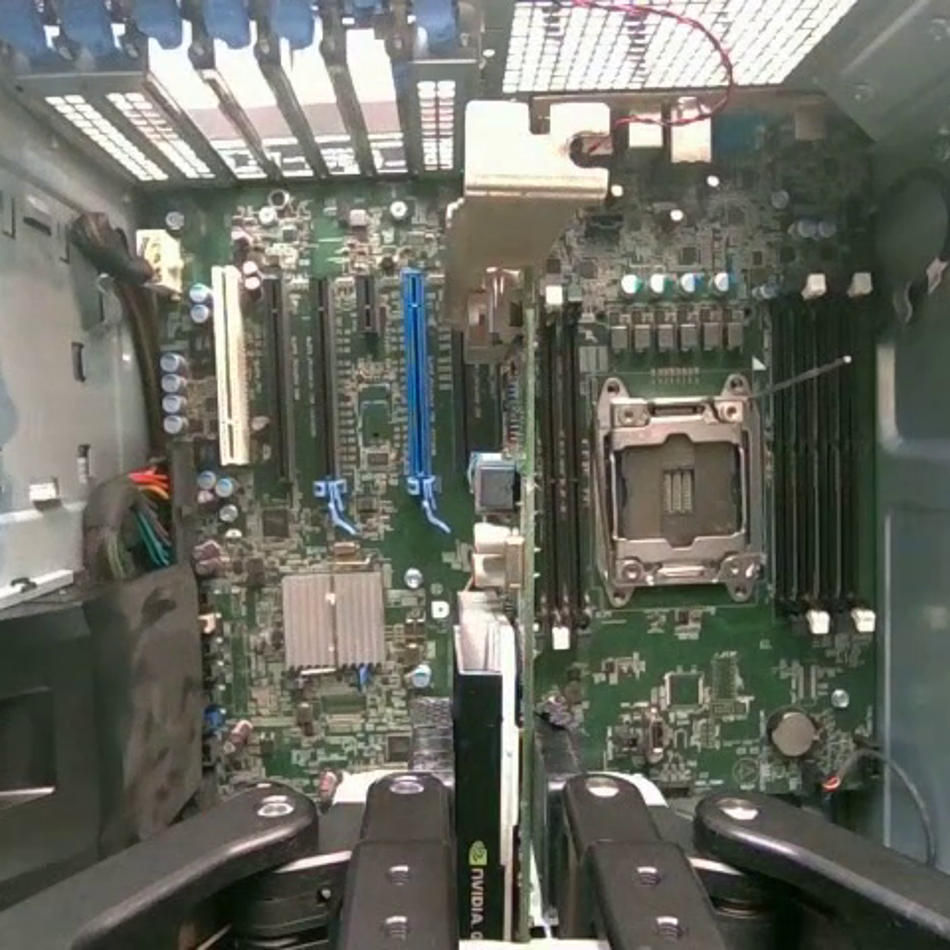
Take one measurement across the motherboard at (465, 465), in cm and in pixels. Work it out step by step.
Physical span ≈ 30.6 cm
Edge pixels: (194, 477), (872, 448)
Span in pixels = √((872 − 194)² + (477 − 448)²) = 679 px
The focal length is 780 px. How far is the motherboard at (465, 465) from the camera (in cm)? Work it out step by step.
Distance = focal length × physical span / span in pixels = 780 × 30.6 / 679 = 35.2 cm
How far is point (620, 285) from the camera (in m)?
0.345
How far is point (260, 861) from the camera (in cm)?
9.1
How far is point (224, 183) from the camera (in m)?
0.341
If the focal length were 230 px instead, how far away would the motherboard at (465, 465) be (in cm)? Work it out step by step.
Distance = focal length × physical span / span in pixels = 230 × 30.6 / 679 = 10.4 cm
